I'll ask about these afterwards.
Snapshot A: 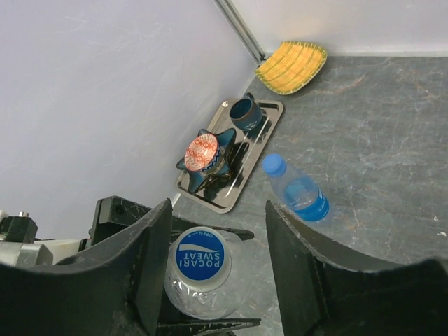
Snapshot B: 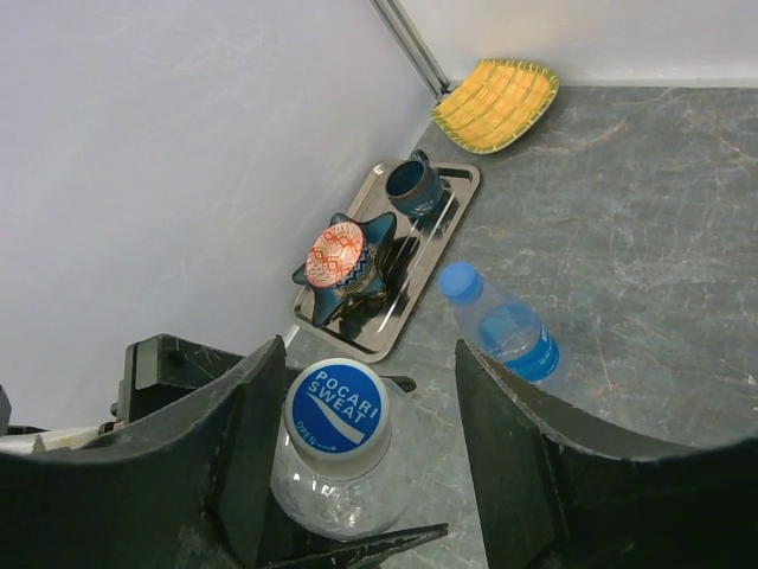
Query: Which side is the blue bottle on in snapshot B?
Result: right
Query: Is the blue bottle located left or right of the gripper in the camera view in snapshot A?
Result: right
